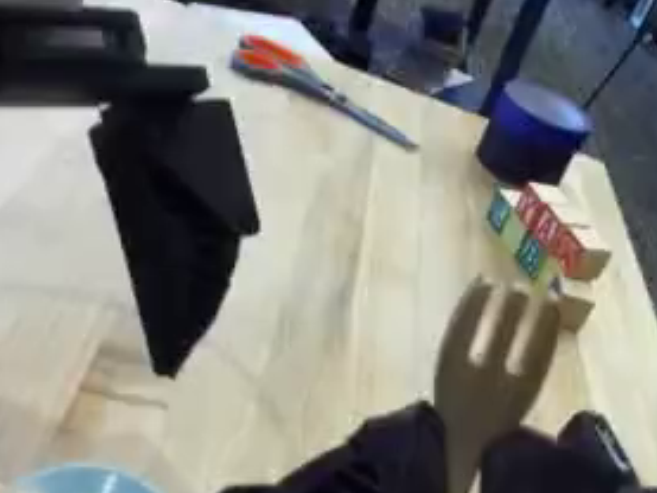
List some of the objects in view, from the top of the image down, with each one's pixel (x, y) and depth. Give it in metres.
- orange-handled scissors: [262, 58]; 0.835 m
- blue tape roll: [534, 131]; 0.826 m
- wooden letter block: [575, 297]; 0.670 m

